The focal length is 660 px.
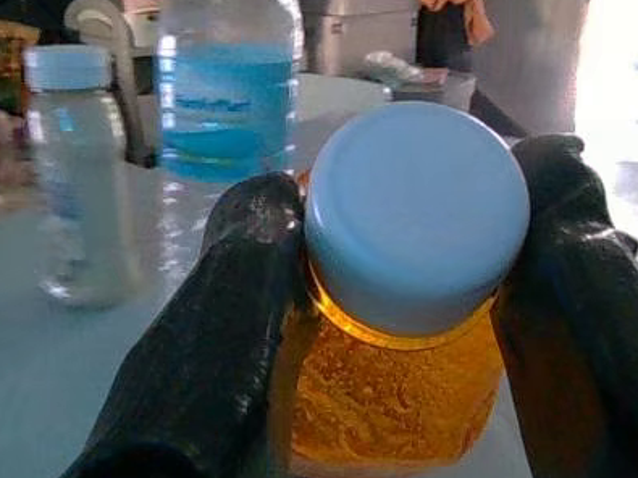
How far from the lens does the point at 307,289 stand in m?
0.086

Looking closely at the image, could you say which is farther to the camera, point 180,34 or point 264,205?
point 180,34

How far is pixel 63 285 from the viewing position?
0.346m

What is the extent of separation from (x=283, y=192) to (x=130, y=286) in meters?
0.296

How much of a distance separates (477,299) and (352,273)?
0.016m

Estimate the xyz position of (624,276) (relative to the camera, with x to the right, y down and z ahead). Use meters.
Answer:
(0.033, 0.004, 0.069)

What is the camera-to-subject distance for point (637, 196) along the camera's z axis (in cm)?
55.1

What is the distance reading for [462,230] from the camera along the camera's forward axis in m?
0.077

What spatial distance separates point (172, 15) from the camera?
0.260 metres

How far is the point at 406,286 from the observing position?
76 mm

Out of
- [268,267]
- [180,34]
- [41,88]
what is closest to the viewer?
[268,267]

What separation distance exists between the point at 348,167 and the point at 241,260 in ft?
0.061

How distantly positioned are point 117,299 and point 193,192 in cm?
11.3

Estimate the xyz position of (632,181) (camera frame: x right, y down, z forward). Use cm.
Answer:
(28.9, -5.3, 58.8)

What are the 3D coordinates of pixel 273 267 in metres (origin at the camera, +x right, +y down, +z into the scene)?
(-0.005, 0.003, 0.073)

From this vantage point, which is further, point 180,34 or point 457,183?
point 180,34

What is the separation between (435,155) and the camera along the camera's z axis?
0.082 meters

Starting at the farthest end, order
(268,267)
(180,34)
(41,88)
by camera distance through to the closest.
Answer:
(41,88)
(180,34)
(268,267)

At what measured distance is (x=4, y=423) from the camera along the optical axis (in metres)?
0.281

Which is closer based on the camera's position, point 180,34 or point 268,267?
point 268,267

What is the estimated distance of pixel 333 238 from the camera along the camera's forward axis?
78 mm
